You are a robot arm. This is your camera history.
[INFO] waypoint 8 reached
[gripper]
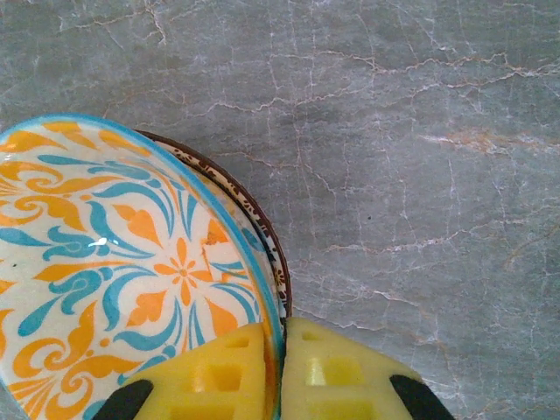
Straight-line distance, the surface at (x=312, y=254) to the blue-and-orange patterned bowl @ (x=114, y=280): 9 cm.
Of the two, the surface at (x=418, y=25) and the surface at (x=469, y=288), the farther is the surface at (x=469, y=288).
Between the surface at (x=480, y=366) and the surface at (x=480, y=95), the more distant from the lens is the surface at (x=480, y=366).
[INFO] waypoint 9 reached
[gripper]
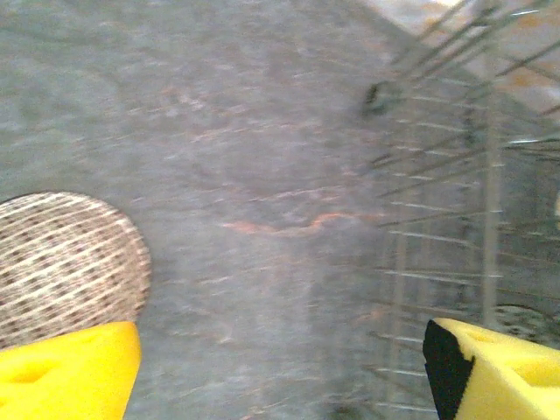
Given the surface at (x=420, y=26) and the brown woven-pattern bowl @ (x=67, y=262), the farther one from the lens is the surface at (x=420, y=26).
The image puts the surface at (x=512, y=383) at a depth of 6 cm.
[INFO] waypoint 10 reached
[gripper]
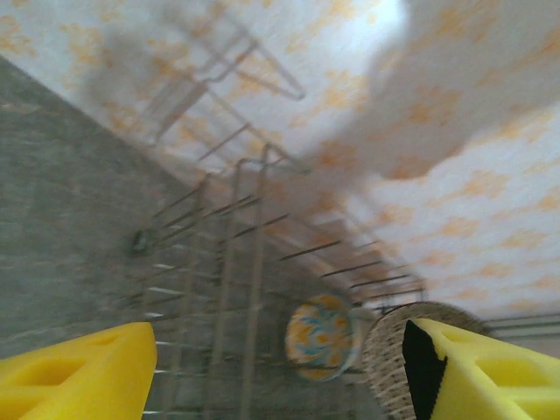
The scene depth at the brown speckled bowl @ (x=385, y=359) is 34 cm.
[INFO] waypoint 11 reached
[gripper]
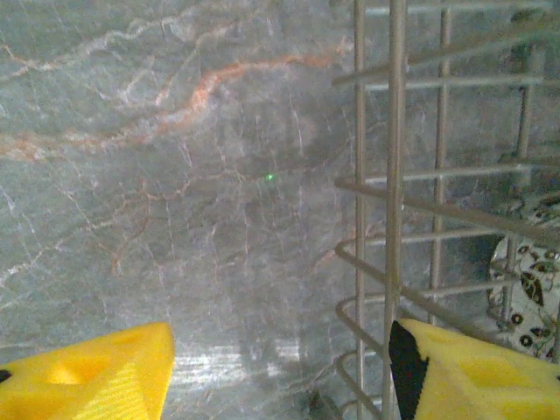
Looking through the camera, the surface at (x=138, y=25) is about 14 cm away.
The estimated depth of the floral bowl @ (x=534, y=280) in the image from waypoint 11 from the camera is 22 cm.
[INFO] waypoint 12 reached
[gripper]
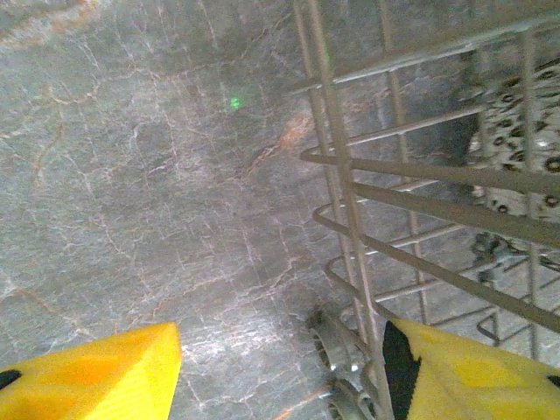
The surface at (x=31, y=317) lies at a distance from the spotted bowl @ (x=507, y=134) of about 28 cm.
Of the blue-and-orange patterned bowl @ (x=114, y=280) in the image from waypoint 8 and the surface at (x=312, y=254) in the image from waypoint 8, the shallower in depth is the blue-and-orange patterned bowl @ (x=114, y=280) in the image from waypoint 8.
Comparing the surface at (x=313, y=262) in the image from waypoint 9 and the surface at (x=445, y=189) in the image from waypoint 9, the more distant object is the surface at (x=445, y=189) in the image from waypoint 9.
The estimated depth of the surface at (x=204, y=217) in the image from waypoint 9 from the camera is 31 cm.
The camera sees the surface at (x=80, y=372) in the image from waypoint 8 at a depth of 13 cm.
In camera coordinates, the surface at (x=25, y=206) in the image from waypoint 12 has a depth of 15 cm.
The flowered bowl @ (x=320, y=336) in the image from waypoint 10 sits 54 cm from the camera.
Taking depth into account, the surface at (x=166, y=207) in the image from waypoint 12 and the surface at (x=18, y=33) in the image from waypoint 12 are 9 cm apart.
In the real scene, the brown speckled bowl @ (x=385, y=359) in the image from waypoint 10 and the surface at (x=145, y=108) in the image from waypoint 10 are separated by 40 cm, point to point.
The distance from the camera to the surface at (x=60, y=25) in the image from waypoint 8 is 16 cm.
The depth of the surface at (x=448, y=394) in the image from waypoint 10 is 7 cm.
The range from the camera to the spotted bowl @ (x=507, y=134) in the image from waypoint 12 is 21 cm.
